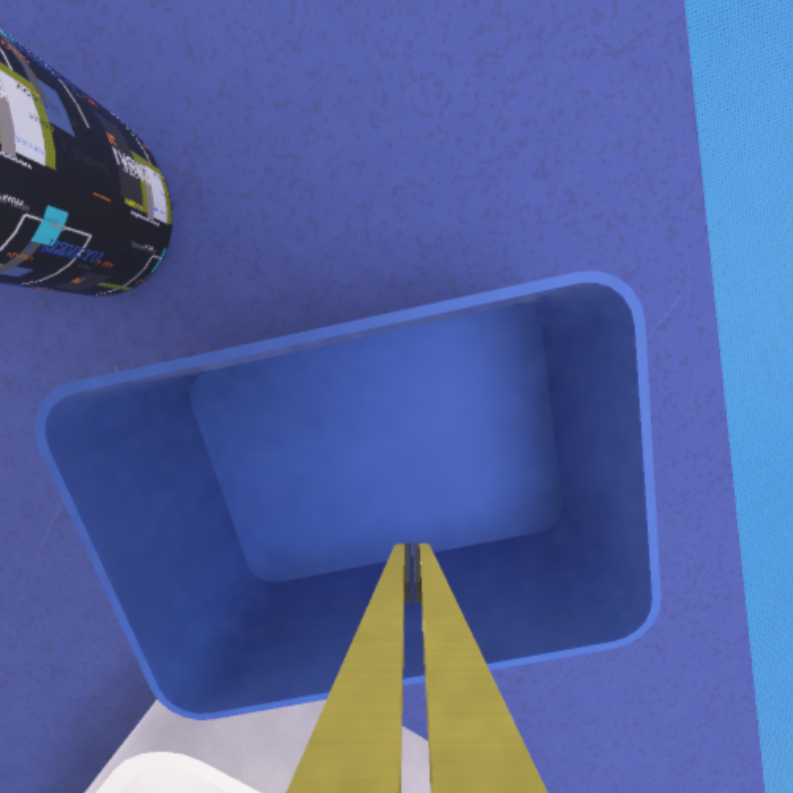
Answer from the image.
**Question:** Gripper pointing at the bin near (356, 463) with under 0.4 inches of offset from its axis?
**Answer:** no

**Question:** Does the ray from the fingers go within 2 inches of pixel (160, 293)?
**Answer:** no

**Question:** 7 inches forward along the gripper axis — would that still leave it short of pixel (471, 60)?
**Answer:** no

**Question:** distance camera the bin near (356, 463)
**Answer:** Roughly 6.9 inches from the viewpoint.

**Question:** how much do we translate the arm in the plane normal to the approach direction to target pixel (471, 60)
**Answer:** The offset is 0.9 inches right and 6.0 inches up.

